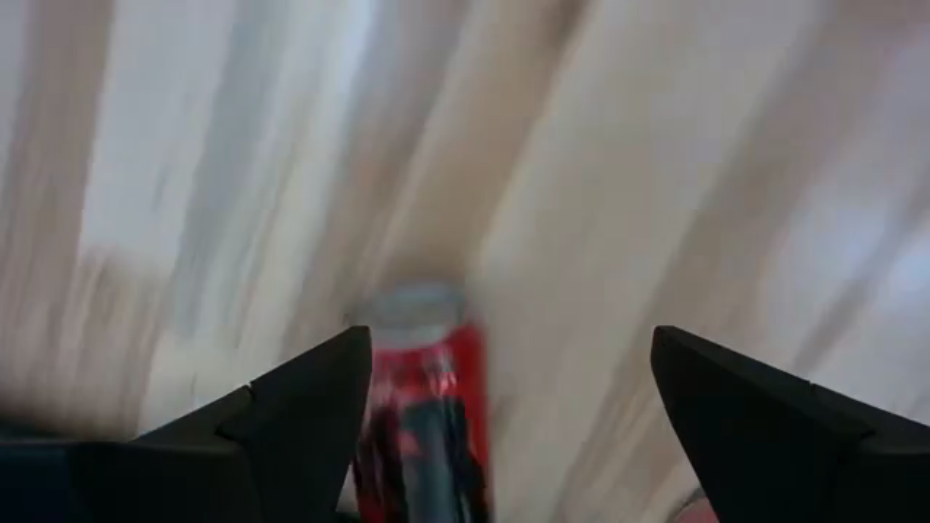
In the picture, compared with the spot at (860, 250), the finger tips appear lower.
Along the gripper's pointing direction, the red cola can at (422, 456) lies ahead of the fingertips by 7.0 cm.
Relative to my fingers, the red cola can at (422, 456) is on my left.
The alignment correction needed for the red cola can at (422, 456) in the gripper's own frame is 3.1 cm to the left and 9.5 cm down.
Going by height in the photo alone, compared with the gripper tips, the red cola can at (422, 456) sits lower.
